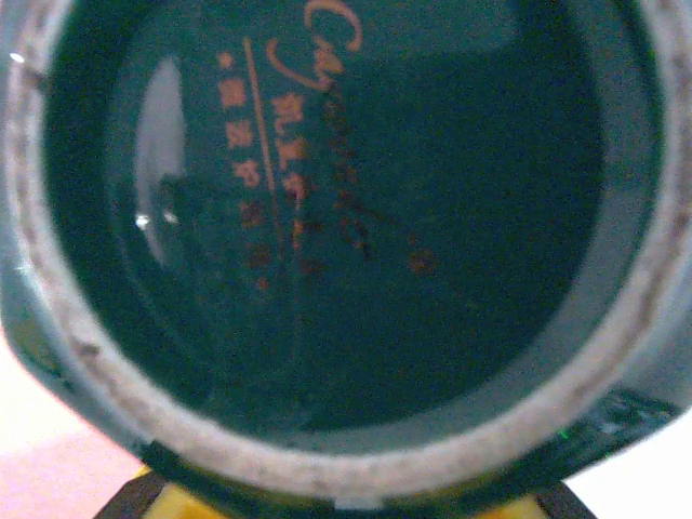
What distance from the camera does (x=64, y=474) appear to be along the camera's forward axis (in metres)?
0.15

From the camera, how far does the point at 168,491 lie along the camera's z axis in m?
0.06

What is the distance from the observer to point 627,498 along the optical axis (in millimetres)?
139

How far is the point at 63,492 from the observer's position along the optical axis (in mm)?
154

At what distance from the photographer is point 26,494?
0.15m

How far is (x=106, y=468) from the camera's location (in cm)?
15.2

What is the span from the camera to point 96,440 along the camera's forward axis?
0.498 ft

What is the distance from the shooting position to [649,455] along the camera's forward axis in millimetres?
138
